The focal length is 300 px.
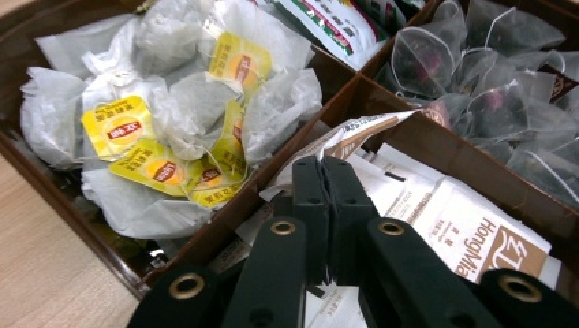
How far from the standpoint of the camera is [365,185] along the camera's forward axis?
0.456 feet

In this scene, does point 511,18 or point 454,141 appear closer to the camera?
point 454,141

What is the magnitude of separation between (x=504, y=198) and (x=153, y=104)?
0.161 m

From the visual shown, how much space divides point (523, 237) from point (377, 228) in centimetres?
10.2

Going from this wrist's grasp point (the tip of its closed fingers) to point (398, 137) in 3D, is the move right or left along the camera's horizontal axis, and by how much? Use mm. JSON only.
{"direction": "right", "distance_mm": 47}

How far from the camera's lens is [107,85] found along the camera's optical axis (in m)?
0.149

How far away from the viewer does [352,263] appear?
7.8cm

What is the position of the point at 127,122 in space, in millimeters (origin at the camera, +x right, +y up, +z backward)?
(-76, 20, -139)

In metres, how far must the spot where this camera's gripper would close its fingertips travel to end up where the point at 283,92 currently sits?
0.047

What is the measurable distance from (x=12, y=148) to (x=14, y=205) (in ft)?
0.224

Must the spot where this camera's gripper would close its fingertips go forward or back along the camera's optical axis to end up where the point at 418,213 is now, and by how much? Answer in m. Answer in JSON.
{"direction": "forward", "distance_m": 0.020}

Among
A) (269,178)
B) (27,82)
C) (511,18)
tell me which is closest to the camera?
(269,178)

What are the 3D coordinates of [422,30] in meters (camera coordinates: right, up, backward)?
(0.070, 0.070, -0.155)

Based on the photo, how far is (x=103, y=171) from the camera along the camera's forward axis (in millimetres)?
114

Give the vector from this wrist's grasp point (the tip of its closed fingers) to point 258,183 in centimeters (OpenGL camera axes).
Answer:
(-2.2, -0.1, -1.0)

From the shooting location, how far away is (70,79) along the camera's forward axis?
0.145 metres

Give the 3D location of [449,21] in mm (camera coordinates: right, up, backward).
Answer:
(96, 86, -177)

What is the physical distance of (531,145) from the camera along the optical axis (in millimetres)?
148

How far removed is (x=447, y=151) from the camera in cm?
14.1

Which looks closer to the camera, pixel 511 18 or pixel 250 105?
pixel 250 105

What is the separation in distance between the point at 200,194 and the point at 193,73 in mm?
72

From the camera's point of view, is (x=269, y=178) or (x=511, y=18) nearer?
(x=269, y=178)

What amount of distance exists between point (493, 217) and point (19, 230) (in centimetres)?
22.4

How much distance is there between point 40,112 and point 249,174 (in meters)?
0.093

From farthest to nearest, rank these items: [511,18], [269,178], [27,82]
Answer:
[511,18] > [27,82] > [269,178]

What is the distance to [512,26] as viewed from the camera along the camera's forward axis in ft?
0.571

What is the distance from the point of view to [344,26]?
0.163 m
